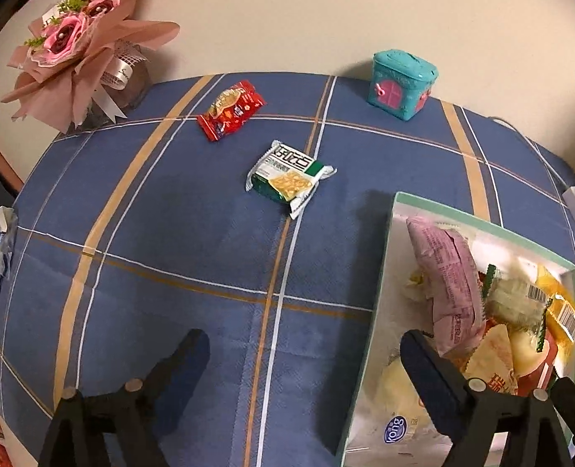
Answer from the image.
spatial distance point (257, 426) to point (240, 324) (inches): 3
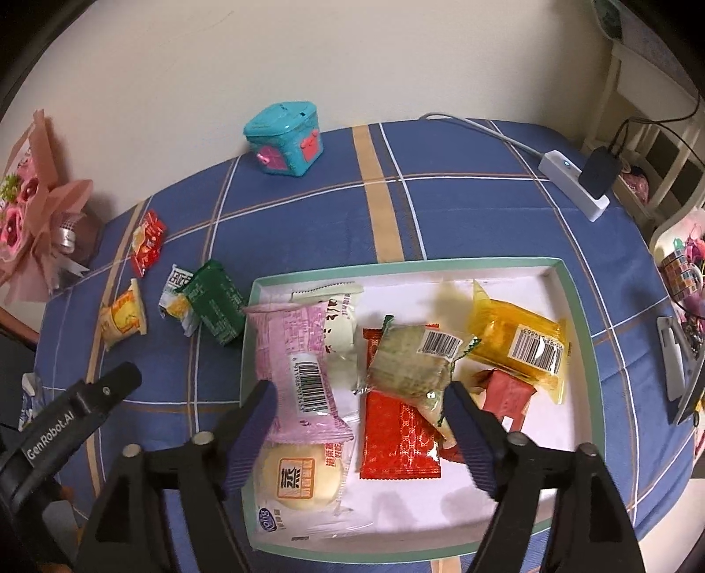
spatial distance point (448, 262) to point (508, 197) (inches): 6
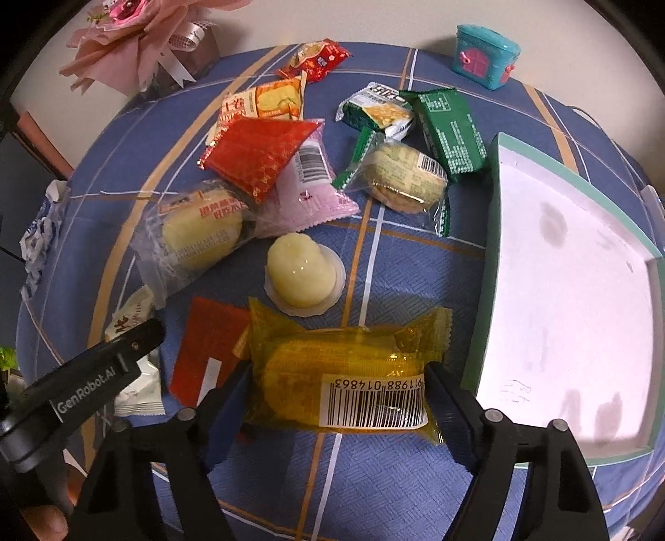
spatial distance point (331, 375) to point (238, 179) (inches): 5
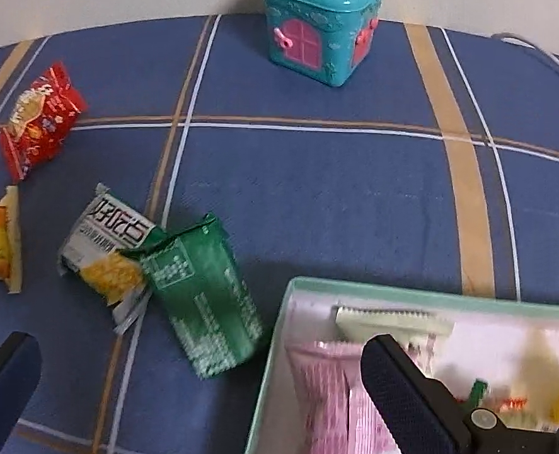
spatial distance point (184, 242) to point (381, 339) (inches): 4
